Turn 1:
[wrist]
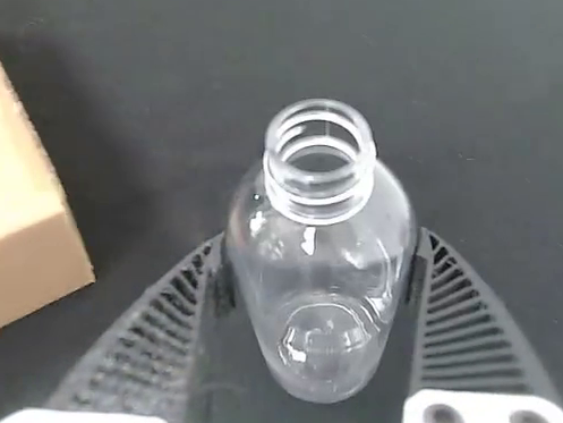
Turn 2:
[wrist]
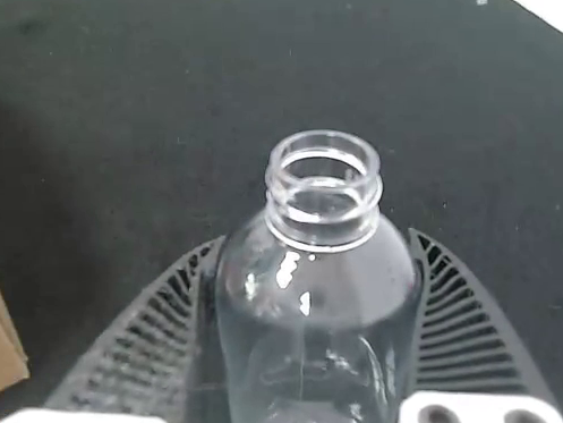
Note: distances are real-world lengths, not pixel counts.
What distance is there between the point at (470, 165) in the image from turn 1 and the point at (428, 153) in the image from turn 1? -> 21 millimetres
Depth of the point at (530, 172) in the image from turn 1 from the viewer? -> 244 millimetres
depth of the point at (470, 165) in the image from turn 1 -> 243 millimetres
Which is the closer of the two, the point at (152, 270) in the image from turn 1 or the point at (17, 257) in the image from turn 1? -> The point at (17, 257) in the image from turn 1
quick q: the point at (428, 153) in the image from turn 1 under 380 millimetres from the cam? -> Yes
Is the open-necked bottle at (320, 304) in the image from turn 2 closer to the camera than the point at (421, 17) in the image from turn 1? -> Yes
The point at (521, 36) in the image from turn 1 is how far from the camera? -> 294 millimetres
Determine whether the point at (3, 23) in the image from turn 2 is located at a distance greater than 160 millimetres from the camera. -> Yes
